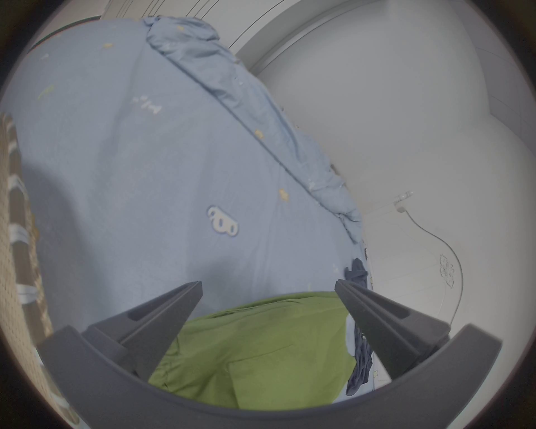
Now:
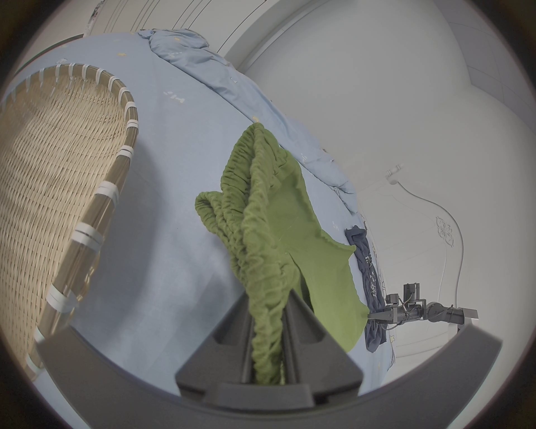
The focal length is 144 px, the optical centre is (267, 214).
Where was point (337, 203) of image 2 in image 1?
[341, 234]
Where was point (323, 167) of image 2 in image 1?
[332, 194]
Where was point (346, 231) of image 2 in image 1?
[346, 273]
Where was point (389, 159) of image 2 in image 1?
[399, 183]
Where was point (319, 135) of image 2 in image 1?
[329, 149]
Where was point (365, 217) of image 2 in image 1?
[367, 244]
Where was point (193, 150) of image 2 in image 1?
[150, 201]
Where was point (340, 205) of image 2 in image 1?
[344, 235]
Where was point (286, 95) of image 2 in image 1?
[299, 103]
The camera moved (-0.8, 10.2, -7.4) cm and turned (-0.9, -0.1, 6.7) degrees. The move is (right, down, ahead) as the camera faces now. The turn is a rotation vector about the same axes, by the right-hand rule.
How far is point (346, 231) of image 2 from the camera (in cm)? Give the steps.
Same point in image 1: (346, 273)
Lens distortion: too large to triangulate
Estimated depth ≈ 56.0 cm
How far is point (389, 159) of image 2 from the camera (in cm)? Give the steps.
Same point in image 1: (399, 183)
Lens distortion: too large to triangulate
Estimated depth ≈ 112.4 cm
